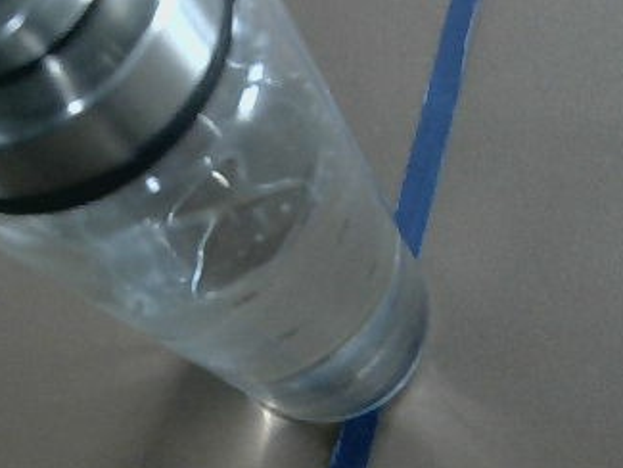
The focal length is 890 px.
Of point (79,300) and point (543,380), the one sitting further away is point (79,300).
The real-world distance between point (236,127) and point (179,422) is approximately 0.153 meters.
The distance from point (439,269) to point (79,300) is 0.113 meters.
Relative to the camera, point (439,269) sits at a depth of 0.254 meters.
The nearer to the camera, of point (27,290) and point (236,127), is point (236,127).
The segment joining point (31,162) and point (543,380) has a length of 0.167 meters.
